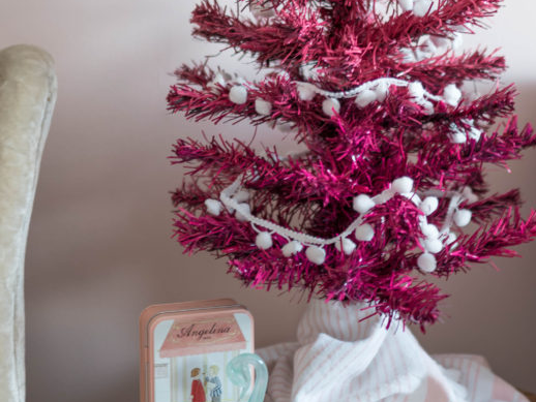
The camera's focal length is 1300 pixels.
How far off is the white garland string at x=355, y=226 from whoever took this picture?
155.5 centimeters.
